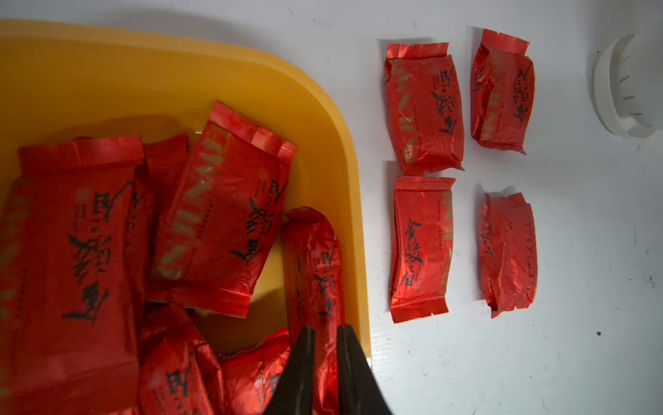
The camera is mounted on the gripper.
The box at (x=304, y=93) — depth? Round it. 11 cm
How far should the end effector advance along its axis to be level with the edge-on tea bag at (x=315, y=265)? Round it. 2 cm
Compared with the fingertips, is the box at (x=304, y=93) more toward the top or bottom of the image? top
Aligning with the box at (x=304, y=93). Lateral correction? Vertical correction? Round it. 1 cm to the left / 8 cm up
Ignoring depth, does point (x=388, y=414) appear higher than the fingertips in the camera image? no
